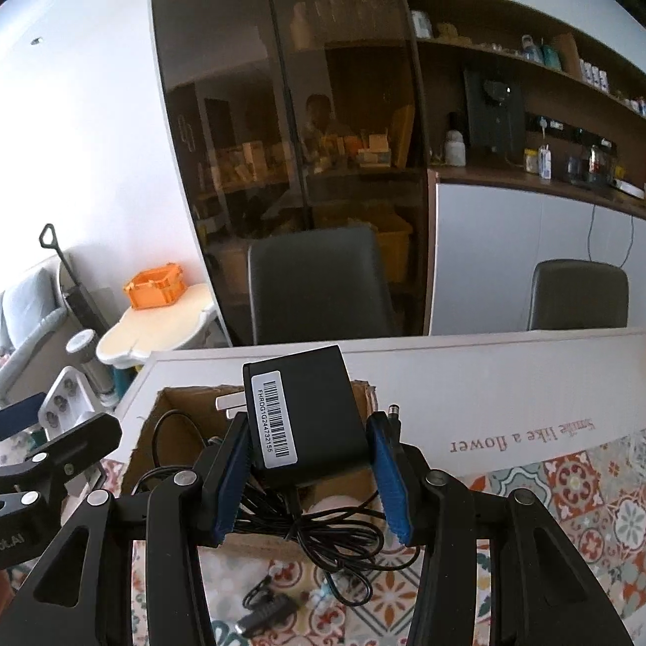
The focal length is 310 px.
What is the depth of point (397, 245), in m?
1.077
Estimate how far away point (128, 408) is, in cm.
51.9
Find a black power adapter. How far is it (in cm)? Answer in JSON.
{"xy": [306, 427], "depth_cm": 10.1}
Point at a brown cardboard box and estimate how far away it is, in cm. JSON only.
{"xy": [180, 447], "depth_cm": 33.1}
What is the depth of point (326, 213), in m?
1.039
